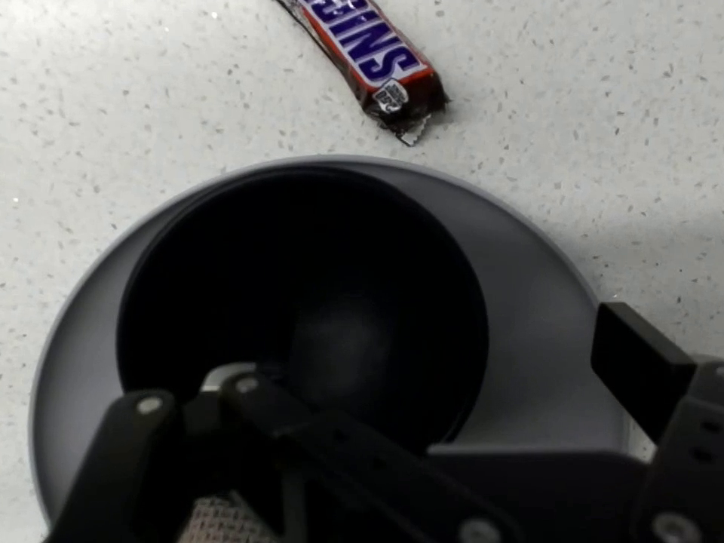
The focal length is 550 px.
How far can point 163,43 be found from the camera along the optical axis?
0.215 metres

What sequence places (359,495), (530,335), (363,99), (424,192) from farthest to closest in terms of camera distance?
(530,335)
(424,192)
(363,99)
(359,495)

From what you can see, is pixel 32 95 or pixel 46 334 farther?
pixel 46 334

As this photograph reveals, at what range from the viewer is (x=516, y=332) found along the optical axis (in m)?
0.252

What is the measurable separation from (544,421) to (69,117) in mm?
249

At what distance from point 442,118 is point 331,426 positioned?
0.170 meters

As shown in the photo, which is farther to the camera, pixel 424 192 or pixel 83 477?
pixel 424 192

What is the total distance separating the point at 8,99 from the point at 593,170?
9.62 inches

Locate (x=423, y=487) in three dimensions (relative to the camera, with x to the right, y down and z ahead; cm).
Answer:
(0.9, 3.0, 7.8)

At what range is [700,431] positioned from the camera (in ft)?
0.291

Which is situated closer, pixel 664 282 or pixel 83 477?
pixel 83 477

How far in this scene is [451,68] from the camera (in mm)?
227

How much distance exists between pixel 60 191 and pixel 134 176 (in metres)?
0.031

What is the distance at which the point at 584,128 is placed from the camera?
0.777 feet

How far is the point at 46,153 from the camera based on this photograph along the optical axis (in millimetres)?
221

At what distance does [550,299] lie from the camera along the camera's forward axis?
24.5 centimetres

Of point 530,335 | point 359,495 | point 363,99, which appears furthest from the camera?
point 530,335

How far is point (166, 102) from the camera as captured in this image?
8.68 inches

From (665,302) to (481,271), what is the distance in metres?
0.091

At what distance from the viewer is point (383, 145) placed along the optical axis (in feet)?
0.761

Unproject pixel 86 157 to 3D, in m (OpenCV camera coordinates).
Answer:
(-0.114, -0.047, 0.223)

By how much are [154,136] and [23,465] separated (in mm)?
167

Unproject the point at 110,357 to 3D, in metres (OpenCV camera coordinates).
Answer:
(-0.110, 0.038, 0.238)
